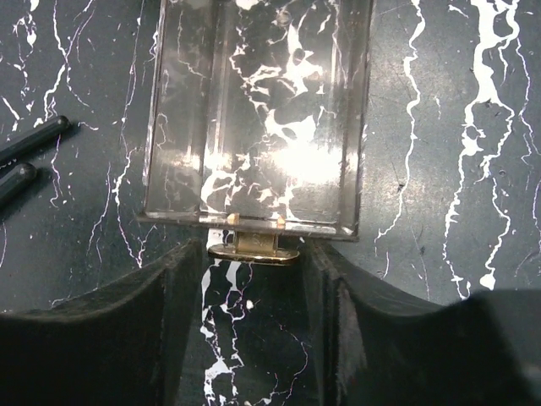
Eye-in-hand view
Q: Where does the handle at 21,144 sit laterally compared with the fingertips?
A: 134 millimetres left to line up with the handle at 21,144.
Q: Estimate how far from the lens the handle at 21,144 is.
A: That's 189 millimetres.
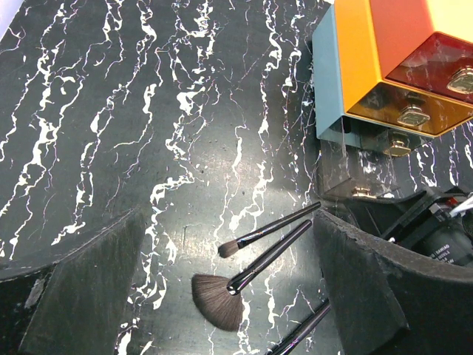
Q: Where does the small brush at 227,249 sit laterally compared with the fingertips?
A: 4 millimetres left to line up with the small brush at 227,249.
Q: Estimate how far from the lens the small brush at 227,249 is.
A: That's 362 millimetres.
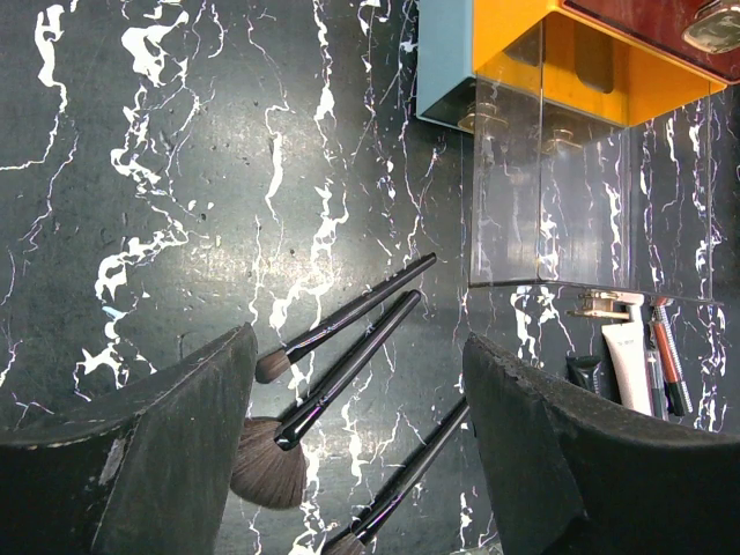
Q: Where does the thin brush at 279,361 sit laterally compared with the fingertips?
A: 54 millimetres left to line up with the thin brush at 279,361.
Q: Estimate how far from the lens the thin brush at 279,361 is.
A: That's 301 millimetres.
